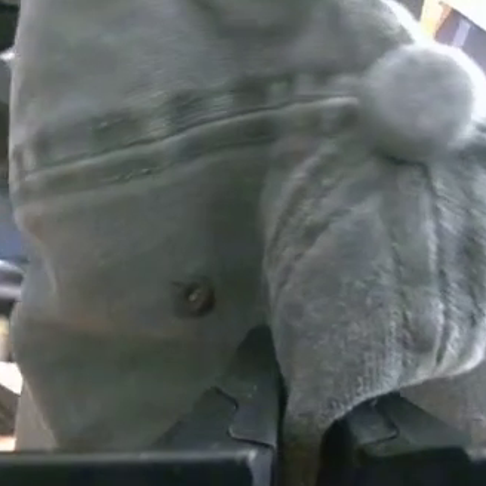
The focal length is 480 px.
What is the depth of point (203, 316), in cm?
9.8
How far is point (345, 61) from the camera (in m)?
0.090
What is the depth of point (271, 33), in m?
0.095
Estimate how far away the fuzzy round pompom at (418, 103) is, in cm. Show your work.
Physical size ≈ 2.3 cm
Edges: (378, 144), (466, 56)
Size in pixels = √((466 - 378)² + (144 - 56)²) = 124 px
Distance from the camera = focal length · physical size / size in pixels = 480 · 2.3 / 124 = 8.9 cm
